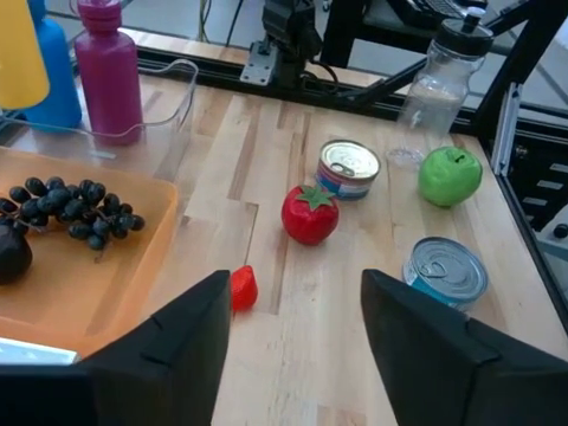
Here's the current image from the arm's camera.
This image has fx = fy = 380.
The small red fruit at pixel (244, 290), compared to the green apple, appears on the left side in the image.
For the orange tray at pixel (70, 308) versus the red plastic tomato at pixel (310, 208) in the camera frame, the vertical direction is down.
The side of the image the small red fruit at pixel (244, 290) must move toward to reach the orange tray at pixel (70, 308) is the left.
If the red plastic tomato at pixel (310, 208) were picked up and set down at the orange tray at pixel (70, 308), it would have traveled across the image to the left.
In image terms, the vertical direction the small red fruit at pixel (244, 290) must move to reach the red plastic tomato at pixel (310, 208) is up.
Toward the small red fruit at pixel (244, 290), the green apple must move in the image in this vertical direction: down.
